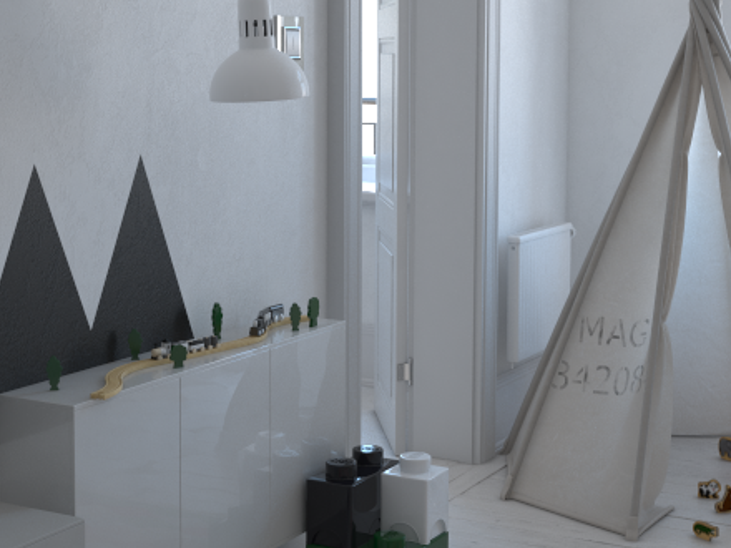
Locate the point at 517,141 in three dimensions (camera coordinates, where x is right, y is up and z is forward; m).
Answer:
(0.49, 0.43, 4.73)

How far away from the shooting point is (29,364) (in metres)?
2.76

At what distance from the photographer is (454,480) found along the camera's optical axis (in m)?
4.36

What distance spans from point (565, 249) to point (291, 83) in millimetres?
2210

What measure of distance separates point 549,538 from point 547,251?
1186 millimetres

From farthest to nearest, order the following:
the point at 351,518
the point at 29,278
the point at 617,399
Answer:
1. the point at 617,399
2. the point at 351,518
3. the point at 29,278

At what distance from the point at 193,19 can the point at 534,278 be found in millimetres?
1878

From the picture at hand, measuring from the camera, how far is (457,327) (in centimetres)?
450

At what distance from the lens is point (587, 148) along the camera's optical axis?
508 cm

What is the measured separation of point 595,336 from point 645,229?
334 millimetres

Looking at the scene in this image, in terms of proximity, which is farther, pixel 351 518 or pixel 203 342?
pixel 351 518

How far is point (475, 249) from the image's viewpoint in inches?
175

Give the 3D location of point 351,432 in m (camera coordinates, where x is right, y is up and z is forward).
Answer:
(-0.04, -0.40, 3.79)

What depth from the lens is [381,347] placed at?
4978 mm

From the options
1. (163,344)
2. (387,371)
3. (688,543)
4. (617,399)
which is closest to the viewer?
(163,344)

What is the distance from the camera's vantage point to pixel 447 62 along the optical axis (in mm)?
4400

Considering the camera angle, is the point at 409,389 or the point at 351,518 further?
the point at 409,389

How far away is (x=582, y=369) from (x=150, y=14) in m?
1.77

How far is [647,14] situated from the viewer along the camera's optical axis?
16.1ft

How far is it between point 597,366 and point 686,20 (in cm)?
137

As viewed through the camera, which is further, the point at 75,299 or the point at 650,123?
the point at 650,123

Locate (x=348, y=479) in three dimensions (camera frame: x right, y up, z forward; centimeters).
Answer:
(-4, -45, 331)

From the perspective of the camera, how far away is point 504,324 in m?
4.74
